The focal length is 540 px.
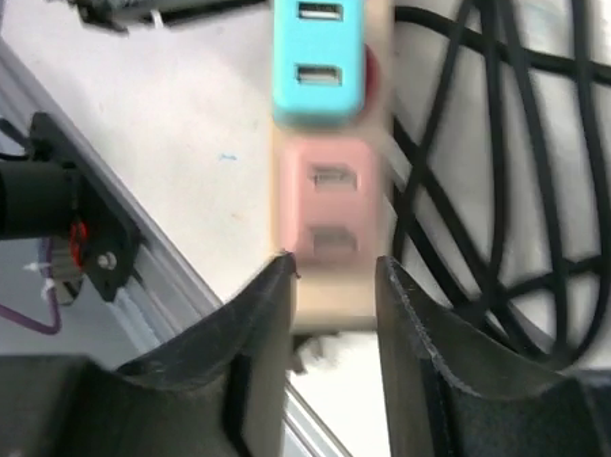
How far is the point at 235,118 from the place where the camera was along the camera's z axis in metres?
0.33

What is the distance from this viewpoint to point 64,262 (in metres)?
0.48

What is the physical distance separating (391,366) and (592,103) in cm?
13.9

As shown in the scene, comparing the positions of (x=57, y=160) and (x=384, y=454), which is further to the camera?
(x=57, y=160)

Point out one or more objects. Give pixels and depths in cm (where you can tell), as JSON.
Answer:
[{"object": "coiled black cable", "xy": [546, 170]}, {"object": "pink plug", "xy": [329, 217], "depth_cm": 16.1}]

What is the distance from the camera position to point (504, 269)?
0.22 m

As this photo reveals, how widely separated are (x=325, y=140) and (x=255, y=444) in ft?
0.33

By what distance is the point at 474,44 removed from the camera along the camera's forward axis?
217 mm

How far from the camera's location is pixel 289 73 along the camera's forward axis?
0.16 m

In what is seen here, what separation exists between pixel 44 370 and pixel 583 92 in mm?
200

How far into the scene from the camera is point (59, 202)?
430 millimetres

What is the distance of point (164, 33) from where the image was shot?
0.37 m

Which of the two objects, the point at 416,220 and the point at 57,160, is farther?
the point at 57,160

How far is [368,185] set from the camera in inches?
6.36

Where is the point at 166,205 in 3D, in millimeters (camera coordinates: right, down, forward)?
(-98, -17, 386)

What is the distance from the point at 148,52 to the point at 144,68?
0.01 meters

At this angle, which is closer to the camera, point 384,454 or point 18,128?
point 384,454

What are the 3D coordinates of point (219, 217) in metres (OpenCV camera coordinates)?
(-0.055, -0.007, 0.346)
